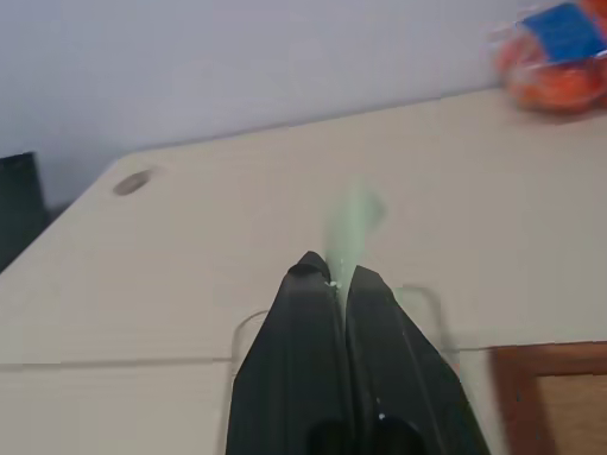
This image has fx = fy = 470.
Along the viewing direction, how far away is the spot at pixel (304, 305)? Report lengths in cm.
about 7.6 cm
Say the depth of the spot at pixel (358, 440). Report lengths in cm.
about 6.0 cm
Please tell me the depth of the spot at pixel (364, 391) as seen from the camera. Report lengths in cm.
about 6.1 cm
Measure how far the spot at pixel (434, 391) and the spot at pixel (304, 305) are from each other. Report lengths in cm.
about 2.4 cm
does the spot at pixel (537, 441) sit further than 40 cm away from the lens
no
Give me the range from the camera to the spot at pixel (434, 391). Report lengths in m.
about 0.063 m
